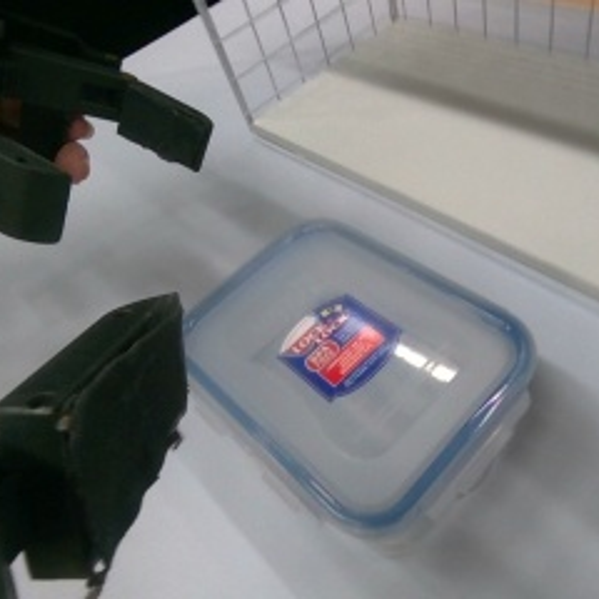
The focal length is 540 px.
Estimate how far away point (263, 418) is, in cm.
18.4
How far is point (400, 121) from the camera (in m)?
0.34
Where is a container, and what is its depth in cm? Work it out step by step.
Position in the image: (360, 368)
Opposite edges: (267, 464), (446, 280)
Apparent size = sqrt((446 - 267)**2 + (464 - 280)**2) = 257 px
True size ~ 9.2 cm
Depth = focal length * true size / apparent size = 540 * 9.2 / 257 = 19.3 cm
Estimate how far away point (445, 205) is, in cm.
28.2
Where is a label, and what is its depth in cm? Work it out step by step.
Position in the image: (338, 345)
Opposite edges: (309, 380), (369, 310)
Apparent size = sqrt((369 - 309)**2 + (380 - 310)**2) = 92 px
True size ~ 3.4 cm
Depth = focal length * true size / apparent size = 540 * 3.4 / 92 = 20.0 cm
